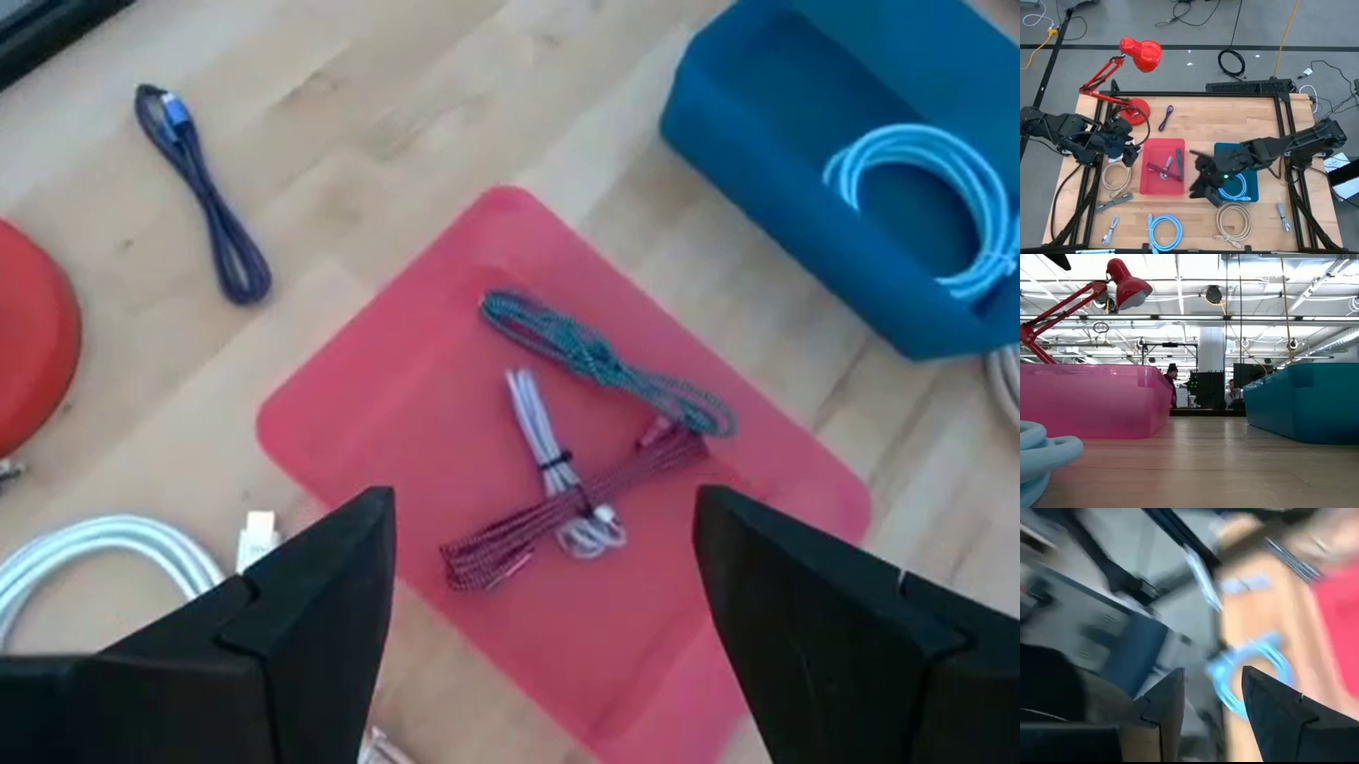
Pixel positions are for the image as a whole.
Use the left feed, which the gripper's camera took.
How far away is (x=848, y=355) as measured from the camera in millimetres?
443

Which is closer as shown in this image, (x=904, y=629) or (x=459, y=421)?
(x=904, y=629)

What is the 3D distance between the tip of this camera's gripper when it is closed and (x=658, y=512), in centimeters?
29.6

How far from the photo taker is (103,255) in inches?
14.75

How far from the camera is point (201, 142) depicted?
1.322 feet

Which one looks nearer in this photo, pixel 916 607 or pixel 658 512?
pixel 916 607

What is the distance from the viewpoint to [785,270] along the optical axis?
1.483ft

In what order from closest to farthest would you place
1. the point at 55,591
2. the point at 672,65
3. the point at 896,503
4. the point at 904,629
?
the point at 904,629, the point at 55,591, the point at 896,503, the point at 672,65

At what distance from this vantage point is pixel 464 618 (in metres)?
0.358

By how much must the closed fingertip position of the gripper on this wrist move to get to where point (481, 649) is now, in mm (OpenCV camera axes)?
(-20, 120, 246)

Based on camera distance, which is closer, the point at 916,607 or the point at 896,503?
the point at 916,607

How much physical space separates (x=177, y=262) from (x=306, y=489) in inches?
5.99

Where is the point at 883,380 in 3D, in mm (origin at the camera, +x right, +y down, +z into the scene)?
(235, 0, 442)

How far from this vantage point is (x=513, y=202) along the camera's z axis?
0.362 metres

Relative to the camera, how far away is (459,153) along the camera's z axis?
43.4 cm

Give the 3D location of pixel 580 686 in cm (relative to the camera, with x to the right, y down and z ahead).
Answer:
(3.7, 16.0, 35.9)

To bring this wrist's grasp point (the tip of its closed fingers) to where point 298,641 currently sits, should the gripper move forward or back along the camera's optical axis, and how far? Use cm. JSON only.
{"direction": "back", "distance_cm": 4.5}

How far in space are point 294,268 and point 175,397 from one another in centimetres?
9.8

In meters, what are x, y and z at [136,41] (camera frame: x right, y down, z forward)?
(-0.229, -0.210, 0.411)

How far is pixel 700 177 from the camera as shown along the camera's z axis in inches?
18.11

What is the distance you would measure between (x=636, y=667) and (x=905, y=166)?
15.36 inches

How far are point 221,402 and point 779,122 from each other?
1.345 ft

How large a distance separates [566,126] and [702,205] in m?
0.103

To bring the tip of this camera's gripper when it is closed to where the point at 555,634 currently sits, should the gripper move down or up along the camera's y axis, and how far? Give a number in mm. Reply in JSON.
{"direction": "down", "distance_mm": 113}

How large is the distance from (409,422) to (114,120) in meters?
0.253

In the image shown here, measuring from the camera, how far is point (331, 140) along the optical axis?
0.420 metres

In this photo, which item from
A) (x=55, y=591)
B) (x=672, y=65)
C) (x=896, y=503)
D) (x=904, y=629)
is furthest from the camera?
(x=672, y=65)
